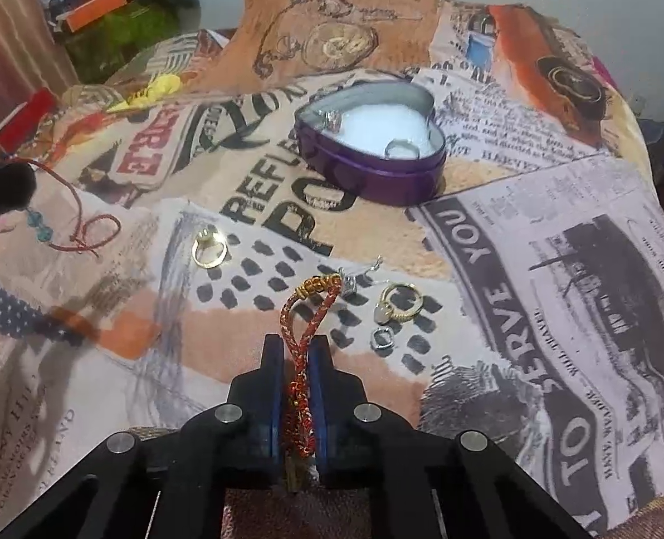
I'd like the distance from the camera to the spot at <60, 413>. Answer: 10.5 cm
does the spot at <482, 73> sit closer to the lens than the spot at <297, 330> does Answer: No
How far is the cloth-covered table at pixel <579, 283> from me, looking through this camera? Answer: 15.3 cm
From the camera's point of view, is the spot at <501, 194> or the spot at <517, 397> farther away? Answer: The spot at <501, 194>
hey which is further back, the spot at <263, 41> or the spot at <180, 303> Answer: The spot at <263, 41>
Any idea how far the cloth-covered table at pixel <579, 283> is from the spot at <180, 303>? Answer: 20.7 cm
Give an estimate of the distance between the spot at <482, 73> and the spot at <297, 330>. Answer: 41.7 cm
